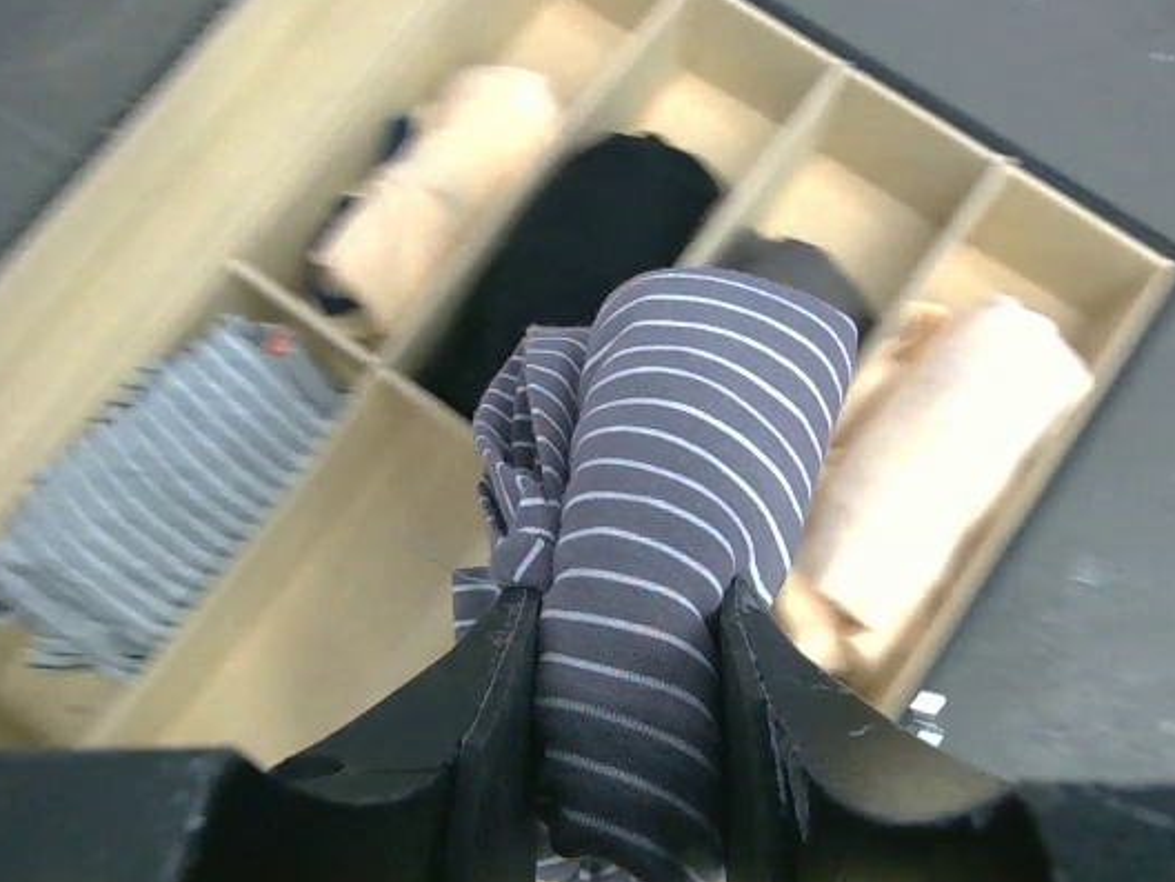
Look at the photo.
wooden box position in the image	(327,625)
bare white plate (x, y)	bare white plate not visible
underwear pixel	(671,469)
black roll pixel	(571,236)
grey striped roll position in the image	(149,492)
